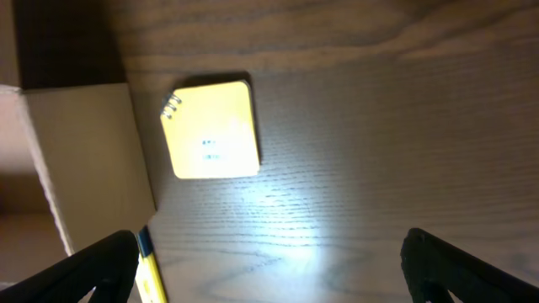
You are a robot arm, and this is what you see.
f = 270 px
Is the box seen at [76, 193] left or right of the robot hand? Left.
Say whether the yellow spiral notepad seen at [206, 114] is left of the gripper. Yep.
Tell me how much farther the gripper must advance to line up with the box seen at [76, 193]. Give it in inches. 3.1 in.
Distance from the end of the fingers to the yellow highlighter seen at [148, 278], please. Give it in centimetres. 26.2 cm.
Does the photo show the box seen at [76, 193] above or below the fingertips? Above.
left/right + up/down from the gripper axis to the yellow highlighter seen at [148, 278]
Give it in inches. Left by 5.1 in, then down by 7.1 in.
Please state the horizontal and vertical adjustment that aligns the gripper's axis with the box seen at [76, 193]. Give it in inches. Left by 5.0 in, then down by 1.2 in.
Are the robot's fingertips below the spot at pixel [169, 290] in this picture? Nope.
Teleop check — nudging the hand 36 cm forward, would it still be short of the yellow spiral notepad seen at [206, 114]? Nope.
